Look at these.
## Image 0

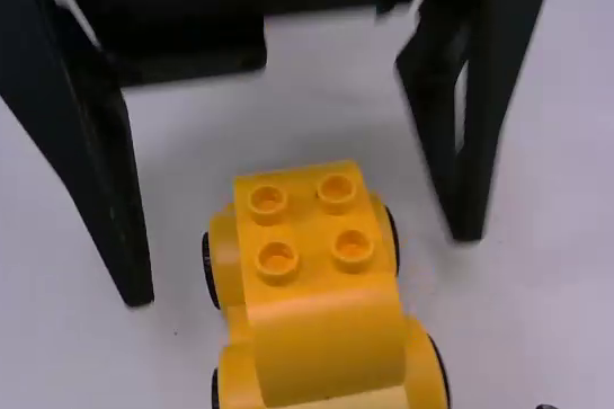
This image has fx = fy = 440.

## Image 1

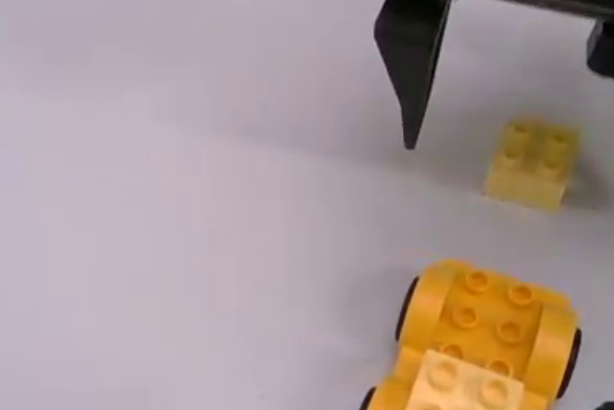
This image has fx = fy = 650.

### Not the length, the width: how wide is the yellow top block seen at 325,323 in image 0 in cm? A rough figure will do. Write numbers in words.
three centimetres

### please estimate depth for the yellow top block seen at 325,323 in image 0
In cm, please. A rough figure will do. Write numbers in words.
nine centimetres

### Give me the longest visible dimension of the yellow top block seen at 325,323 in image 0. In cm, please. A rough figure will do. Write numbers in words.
six centimetres

